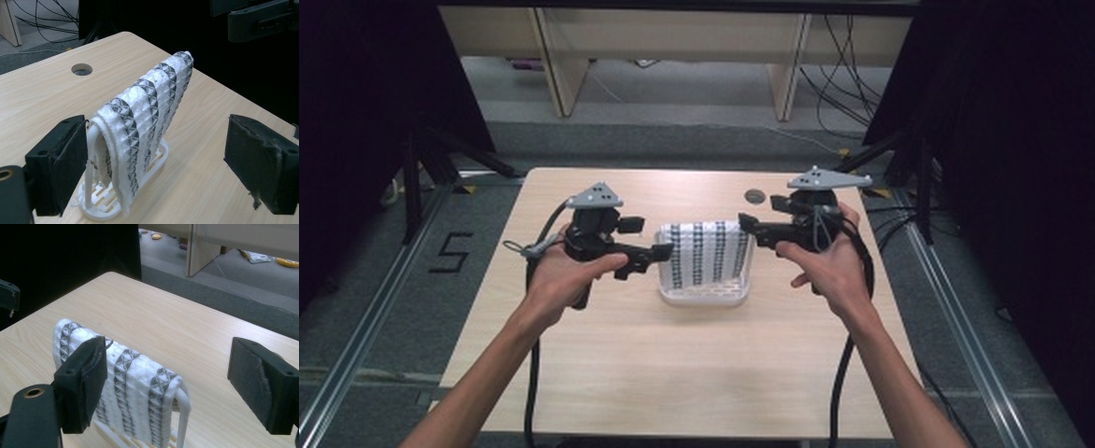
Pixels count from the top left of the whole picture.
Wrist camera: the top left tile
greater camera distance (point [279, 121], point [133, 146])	point [279, 121]
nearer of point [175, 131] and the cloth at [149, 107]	the cloth at [149, 107]
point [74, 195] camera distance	28.3 cm
